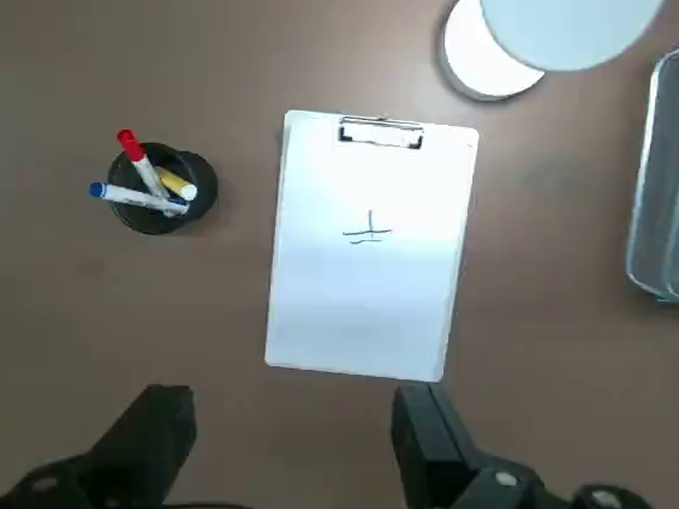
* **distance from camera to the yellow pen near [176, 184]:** 458 mm
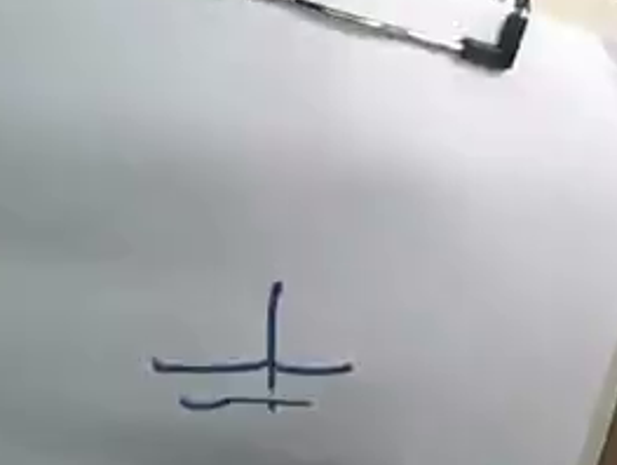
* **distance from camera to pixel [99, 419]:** 272 mm
